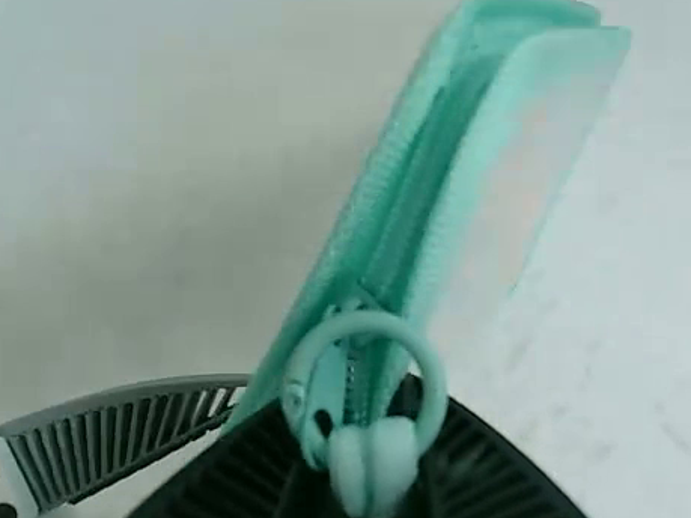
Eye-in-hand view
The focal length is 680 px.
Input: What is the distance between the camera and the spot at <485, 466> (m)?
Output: I'd say 0.105 m.
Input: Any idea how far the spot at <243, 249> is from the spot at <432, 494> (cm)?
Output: The distance is about 26.9 cm.
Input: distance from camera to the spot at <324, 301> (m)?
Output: Roughly 0.130 m.
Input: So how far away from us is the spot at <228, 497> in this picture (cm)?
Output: Maybe 10.0 cm.
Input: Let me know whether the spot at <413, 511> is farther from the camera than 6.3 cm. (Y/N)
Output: Y.
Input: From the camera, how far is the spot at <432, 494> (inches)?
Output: 3.9 in.
